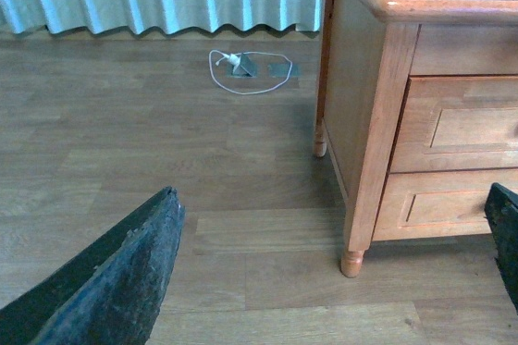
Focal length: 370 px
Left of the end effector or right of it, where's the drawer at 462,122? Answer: Right
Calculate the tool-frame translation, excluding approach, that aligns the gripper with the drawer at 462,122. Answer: 214 mm right, then 165 mm down
